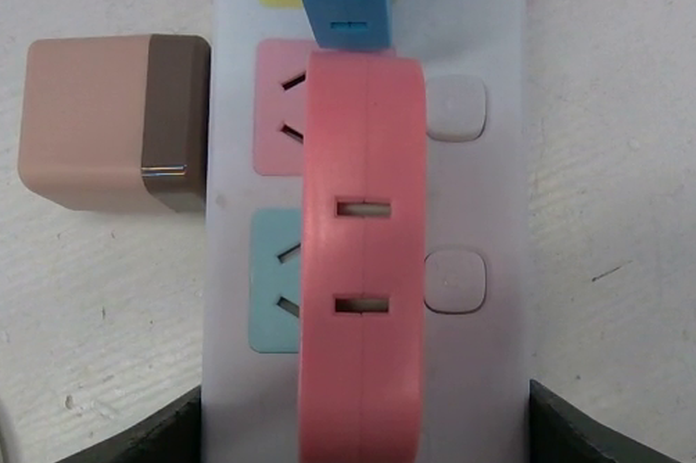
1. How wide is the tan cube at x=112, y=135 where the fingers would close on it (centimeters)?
4.4 cm
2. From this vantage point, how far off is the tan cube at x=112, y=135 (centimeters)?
12.9 cm
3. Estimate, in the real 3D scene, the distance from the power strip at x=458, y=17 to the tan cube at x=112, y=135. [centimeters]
8.9 cm
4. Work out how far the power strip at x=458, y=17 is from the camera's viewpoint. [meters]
0.134 m
